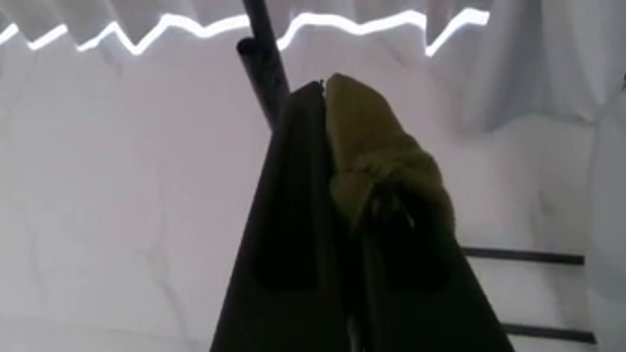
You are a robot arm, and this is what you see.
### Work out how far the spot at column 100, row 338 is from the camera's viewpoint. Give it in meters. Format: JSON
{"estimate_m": 1.25}

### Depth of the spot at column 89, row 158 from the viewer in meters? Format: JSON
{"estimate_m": 1.47}

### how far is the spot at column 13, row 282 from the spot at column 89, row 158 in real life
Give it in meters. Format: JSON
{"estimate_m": 0.34}

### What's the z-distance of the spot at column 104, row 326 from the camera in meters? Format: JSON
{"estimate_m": 1.27}

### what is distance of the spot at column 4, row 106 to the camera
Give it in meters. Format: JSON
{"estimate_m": 1.58}

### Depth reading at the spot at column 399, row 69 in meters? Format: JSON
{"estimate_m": 1.47}

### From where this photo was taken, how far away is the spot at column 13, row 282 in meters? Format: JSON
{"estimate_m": 1.34}

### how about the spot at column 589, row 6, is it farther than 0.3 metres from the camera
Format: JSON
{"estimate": true}

